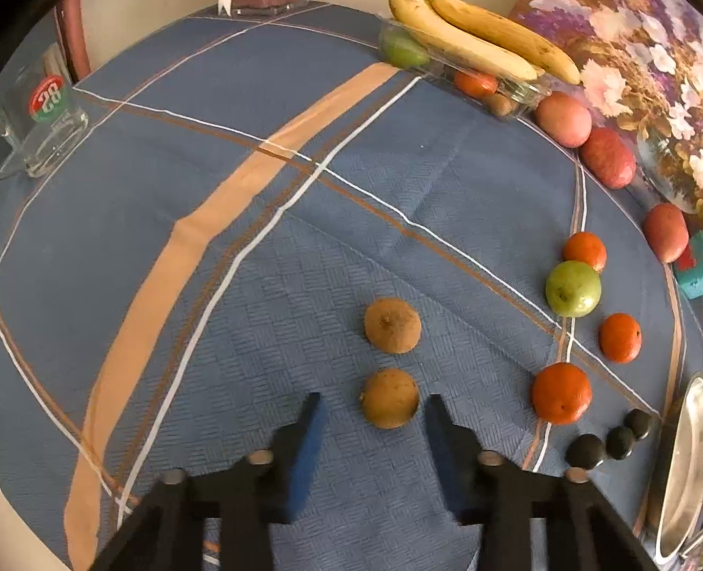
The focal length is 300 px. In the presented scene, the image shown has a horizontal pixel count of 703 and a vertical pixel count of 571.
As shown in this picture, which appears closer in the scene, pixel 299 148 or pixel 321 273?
pixel 321 273

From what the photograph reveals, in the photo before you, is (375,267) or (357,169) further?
(357,169)

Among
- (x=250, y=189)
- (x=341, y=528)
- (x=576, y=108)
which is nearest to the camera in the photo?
(x=341, y=528)

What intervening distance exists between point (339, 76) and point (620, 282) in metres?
0.318

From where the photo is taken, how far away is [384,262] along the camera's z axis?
157mm

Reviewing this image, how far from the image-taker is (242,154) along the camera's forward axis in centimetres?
17.1

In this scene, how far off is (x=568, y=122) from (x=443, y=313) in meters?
0.284

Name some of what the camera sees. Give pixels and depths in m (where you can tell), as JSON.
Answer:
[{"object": "glass mug", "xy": [40, 125]}, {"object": "teal box", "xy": [699, 271]}, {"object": "blue checked tablecloth", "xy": [270, 281], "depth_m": 0.143}]

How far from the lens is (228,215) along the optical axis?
0.503 feet

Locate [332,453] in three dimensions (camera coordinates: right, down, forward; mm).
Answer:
(-9, 74, 118)

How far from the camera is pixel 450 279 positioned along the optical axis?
0.161 metres

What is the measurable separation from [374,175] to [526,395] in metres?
0.161

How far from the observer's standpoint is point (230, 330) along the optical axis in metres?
0.131

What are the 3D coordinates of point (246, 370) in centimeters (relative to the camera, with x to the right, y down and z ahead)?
(-4.8, 3.7, 12.6)

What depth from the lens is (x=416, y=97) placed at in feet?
0.744

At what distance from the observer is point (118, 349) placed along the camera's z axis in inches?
4.58

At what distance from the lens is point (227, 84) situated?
0.202 m

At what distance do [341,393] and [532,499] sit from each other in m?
0.093
